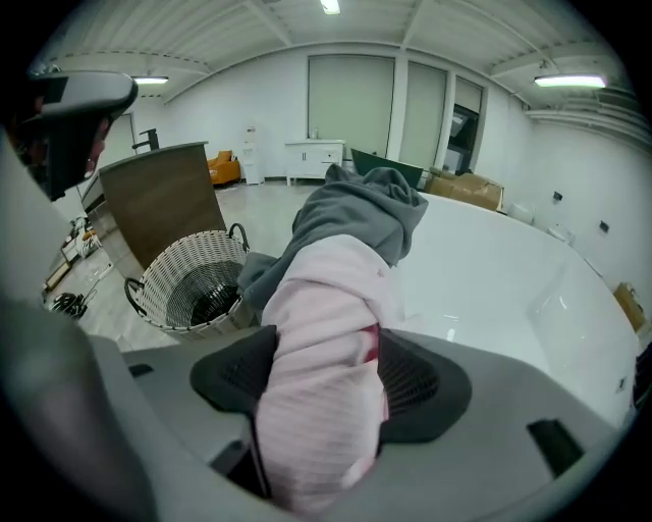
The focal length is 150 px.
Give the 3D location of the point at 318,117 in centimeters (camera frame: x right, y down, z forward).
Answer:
(-14.4, -251.6, 226.5)

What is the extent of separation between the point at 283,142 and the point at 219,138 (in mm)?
1607

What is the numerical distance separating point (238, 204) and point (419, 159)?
324.2cm

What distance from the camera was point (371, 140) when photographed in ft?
7.872

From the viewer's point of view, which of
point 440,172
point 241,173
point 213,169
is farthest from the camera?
point 241,173

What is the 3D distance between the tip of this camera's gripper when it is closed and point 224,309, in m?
0.651

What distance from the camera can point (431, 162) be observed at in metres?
2.374

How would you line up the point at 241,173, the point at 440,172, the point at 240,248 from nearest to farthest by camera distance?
the point at 240,248, the point at 440,172, the point at 241,173

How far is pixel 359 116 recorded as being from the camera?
2168 millimetres

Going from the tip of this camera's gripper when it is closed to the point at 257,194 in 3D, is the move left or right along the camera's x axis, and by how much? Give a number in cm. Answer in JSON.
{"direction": "left", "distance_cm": 110.6}

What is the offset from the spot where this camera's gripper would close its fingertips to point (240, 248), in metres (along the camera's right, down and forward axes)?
(-0.285, -0.076, 0.381)

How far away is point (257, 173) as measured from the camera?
107.38 inches

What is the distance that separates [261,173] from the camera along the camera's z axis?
286.8cm

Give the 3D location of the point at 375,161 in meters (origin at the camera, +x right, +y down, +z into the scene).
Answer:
(0.717, -1.361, 1.986)

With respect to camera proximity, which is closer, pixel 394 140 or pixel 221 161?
pixel 394 140

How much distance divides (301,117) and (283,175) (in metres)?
1.196

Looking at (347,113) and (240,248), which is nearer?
(240,248)

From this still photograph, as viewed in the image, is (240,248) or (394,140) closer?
(240,248)

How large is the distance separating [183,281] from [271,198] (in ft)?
6.044

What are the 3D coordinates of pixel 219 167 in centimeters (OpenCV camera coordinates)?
(-211.0, -172.5, 244.1)

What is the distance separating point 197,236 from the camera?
489 mm

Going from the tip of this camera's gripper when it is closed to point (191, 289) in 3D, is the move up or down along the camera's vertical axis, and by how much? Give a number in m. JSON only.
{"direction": "down", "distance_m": 0.090}

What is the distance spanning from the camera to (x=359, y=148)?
2.528 meters

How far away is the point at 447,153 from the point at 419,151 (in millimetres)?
678

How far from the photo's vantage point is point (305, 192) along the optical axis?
2.262 m

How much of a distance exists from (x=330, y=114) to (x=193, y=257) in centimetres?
312.6

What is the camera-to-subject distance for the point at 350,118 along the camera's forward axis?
2.213 metres
